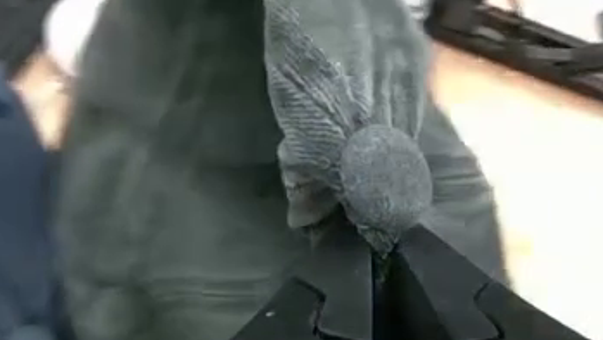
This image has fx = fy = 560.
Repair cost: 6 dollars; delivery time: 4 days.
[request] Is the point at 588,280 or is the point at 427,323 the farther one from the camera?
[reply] the point at 588,280
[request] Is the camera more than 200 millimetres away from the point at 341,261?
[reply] no
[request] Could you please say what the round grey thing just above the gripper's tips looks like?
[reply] A fabric-covered button.
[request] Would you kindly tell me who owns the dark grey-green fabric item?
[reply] I'm sorry, but I can't tell who owns it from the photo.
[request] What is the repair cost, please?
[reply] 6 dollars.
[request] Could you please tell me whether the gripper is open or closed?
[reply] Closed, or very nearly so.
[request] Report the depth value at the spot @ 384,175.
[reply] 93 millimetres
